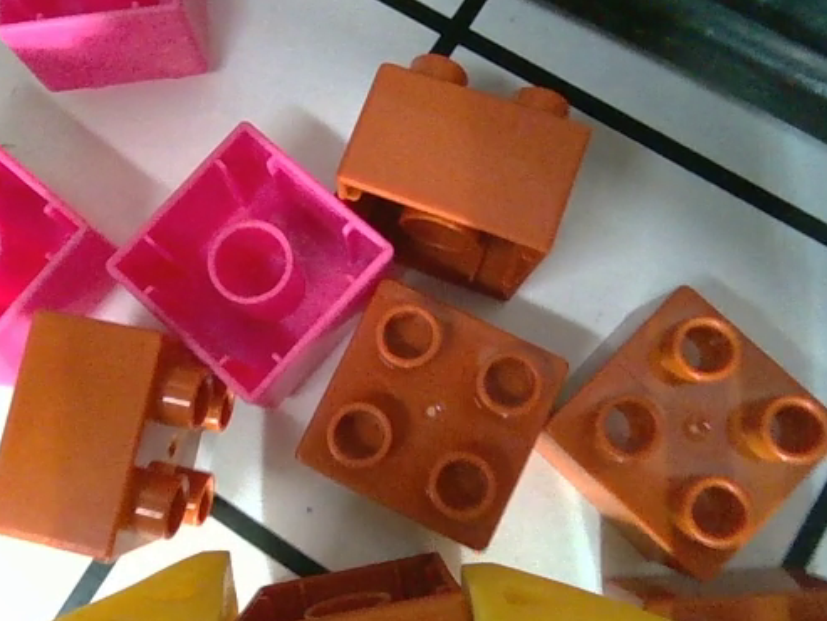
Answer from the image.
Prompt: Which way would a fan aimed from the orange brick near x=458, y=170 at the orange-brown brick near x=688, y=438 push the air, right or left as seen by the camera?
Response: Right

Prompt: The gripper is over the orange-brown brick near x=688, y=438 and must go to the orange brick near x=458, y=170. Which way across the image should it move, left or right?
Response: Left

